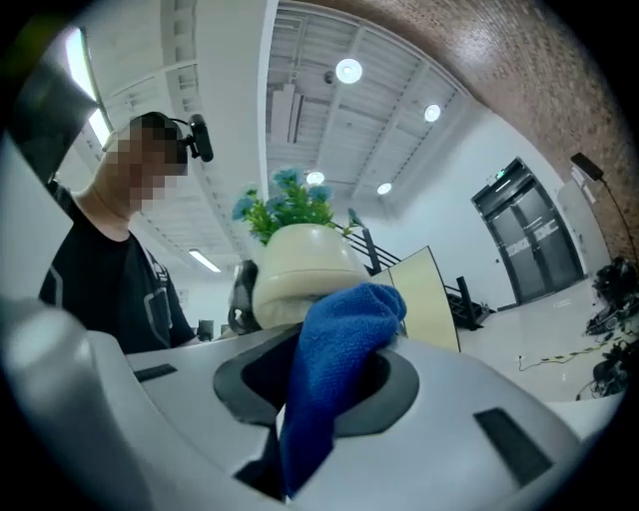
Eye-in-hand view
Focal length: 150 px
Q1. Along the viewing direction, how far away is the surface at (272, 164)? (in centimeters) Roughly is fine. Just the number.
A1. 461

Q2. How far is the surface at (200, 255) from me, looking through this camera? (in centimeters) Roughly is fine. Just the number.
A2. 241

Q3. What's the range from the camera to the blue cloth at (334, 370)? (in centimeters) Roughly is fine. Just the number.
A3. 8

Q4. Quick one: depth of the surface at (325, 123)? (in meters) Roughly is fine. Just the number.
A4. 3.57

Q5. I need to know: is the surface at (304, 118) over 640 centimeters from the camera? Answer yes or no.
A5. no

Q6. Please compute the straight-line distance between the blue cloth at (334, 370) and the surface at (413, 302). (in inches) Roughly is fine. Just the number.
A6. 102

